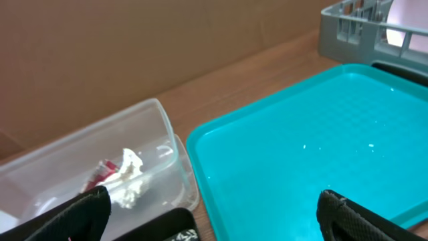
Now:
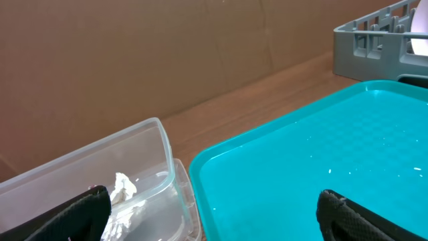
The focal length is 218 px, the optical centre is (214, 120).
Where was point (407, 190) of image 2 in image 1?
[361, 162]
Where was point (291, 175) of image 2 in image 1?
[273, 149]
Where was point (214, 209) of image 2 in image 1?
[209, 177]
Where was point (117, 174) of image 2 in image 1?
[124, 150]
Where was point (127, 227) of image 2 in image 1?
[138, 193]
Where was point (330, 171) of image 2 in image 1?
[304, 147]
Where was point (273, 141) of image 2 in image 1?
[260, 119]
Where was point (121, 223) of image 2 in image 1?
[133, 190]
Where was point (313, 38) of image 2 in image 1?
[303, 16]
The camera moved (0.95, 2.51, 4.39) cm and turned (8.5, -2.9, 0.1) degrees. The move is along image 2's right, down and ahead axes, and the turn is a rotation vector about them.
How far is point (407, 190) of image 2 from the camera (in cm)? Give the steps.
Same point in image 1: (361, 162)
Lens distortion: small
With the camera's turn undone = (361, 162) rotated by (-8.5, 2.9, -0.1) degrees = (384, 199)
Disparity in x = 384 - 407 = -23 px
Pixels from centre = 384 - 214 = 170 px
Depth = (focal length * move right - pixels from centre * move ahead) / disparity = (218 * 0.95 - 170 * 4.39) / (-23) = (207.1 - 746.3) / (-23) = -539.2 / (-23) = 23.4 cm
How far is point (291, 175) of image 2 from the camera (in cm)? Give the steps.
Same point in image 1: (273, 149)
Lens distortion: small
With the camera's turn undone = (273, 149) rotated by (-8.5, 2.9, -0.1) degrees = (287, 183)
Disparity in y = 183 - 175 = 8 px, too small to triangulate
Estimated depth ≈ 30.8 cm
